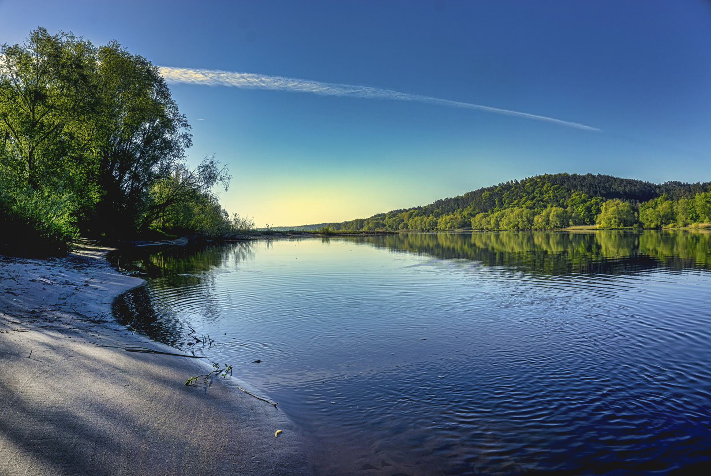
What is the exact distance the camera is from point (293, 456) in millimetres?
5855

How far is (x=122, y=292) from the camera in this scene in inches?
778

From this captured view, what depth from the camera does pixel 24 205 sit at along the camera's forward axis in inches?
855

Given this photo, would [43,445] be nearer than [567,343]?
Yes

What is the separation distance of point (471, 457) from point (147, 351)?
27.7 ft

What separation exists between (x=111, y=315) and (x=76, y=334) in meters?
4.93

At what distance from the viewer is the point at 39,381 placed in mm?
6590

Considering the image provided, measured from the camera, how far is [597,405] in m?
7.72

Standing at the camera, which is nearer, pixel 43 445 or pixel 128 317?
pixel 43 445

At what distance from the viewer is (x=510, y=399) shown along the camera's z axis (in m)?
8.00

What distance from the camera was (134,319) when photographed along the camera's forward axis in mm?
14297

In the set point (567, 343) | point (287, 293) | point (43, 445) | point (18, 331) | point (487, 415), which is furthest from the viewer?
point (287, 293)

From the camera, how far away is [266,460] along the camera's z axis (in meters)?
5.64

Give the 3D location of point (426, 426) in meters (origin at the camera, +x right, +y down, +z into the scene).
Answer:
(1.36, 3.63, 6.93)

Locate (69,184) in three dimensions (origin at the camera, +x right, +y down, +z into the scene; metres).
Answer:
(-26.78, -5.03, 33.78)

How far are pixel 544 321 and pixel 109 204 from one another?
5091 cm

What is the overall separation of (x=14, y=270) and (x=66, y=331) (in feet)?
28.1

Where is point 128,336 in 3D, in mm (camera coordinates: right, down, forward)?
(-7100, 3092, 11250)

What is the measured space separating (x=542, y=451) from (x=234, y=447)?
516 centimetres

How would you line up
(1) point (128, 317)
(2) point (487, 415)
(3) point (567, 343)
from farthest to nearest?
(1) point (128, 317), (3) point (567, 343), (2) point (487, 415)

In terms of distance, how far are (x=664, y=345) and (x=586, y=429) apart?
723 cm

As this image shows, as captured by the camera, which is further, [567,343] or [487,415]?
[567,343]

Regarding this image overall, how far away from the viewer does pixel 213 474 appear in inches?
201
